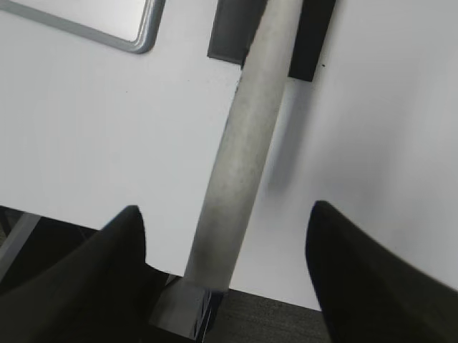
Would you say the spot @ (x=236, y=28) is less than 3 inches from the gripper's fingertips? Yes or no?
no
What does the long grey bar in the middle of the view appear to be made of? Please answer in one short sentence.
It appears to be made of metal, or of plastic with a metallic finish.
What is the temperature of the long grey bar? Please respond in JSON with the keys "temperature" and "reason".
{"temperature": null, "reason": "The temperature of the bar cannot be determined from a photo."}
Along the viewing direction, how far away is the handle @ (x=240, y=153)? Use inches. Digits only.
4.7
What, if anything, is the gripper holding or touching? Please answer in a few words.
Nothing, as far as can be seen.
